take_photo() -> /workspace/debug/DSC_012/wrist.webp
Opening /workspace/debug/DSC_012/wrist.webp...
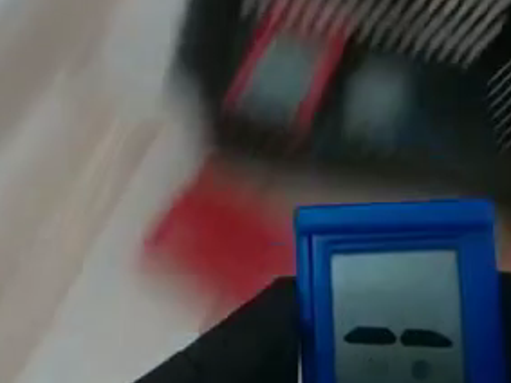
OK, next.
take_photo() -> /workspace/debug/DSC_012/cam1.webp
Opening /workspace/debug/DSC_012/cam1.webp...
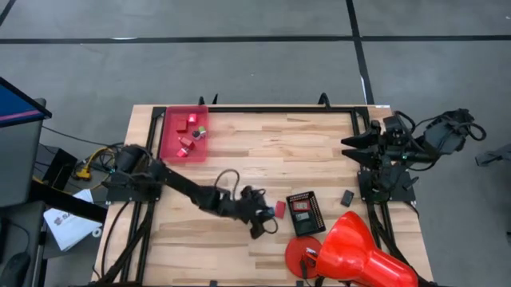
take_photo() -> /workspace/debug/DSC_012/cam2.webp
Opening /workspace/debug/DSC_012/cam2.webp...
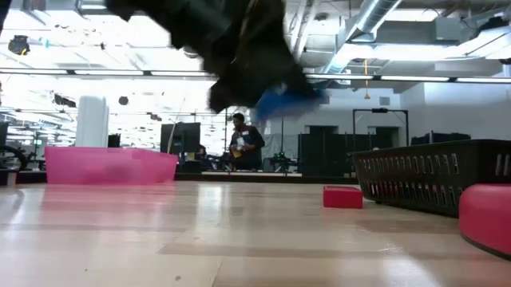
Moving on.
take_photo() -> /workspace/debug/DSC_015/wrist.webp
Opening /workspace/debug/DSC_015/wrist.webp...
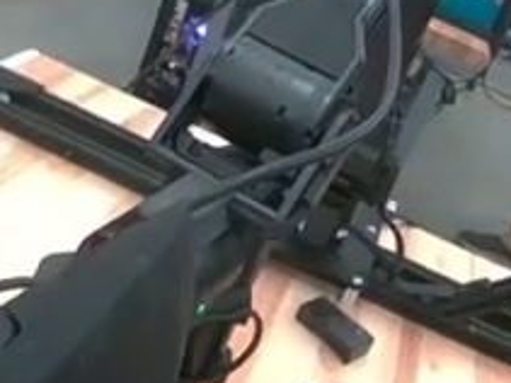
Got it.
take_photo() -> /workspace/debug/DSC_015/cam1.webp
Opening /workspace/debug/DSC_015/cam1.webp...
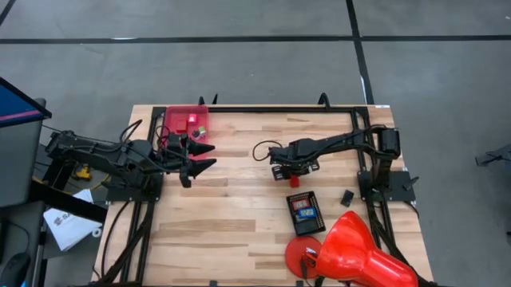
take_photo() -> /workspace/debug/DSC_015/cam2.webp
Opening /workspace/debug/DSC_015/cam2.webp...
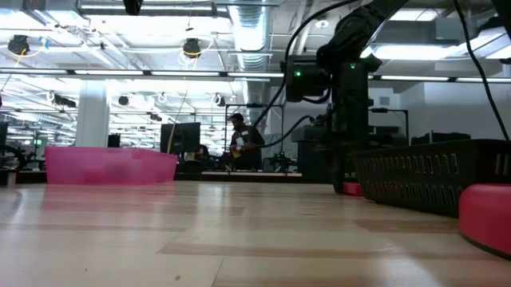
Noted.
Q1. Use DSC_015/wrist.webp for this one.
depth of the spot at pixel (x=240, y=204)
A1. 375 millimeters.

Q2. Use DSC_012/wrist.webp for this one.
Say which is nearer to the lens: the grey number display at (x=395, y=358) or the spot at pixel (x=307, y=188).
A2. The grey number display at (x=395, y=358).

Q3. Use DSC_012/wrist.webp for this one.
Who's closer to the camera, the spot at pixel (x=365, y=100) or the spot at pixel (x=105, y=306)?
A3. The spot at pixel (x=105, y=306).

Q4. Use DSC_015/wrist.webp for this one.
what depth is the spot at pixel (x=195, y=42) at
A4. 2672 millimeters.

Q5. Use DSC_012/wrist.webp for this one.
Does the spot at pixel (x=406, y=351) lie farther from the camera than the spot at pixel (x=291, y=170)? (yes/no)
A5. No.

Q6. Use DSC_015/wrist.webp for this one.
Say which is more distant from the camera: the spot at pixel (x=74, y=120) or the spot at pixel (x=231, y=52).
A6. The spot at pixel (x=74, y=120).

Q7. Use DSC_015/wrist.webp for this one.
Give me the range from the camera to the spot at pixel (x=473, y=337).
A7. 751 millimeters.

